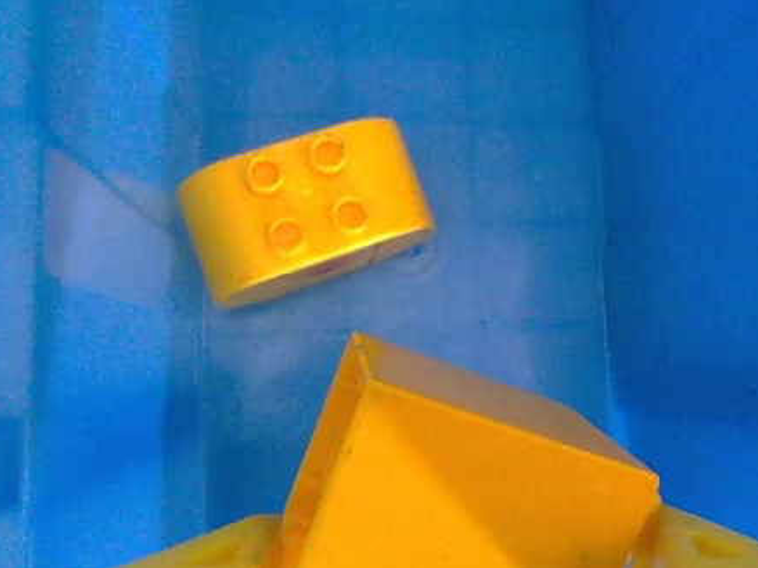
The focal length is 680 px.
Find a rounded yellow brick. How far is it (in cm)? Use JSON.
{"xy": [305, 212], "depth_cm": 16.6}
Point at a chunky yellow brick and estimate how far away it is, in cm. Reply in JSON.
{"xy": [452, 553], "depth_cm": 7.8}
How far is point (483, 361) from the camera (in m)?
0.210
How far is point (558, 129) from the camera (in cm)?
22.2
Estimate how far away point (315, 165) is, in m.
0.167
